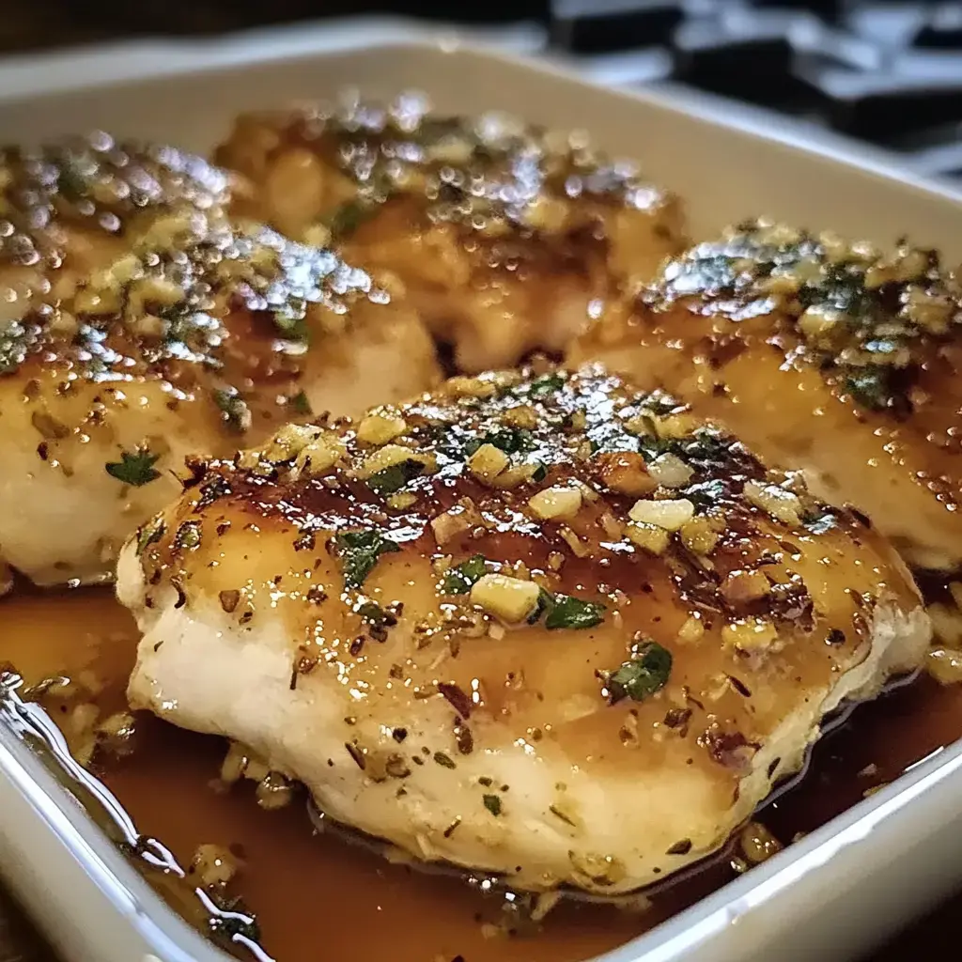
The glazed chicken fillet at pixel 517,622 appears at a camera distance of two hundred sixty-eight millimetres.
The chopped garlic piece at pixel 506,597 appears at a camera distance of two hundred sixty-eight millimetres.
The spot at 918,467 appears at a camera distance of three hundred twenty-three millimetres.
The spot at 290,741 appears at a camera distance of two hundred seventy-three millimetres.
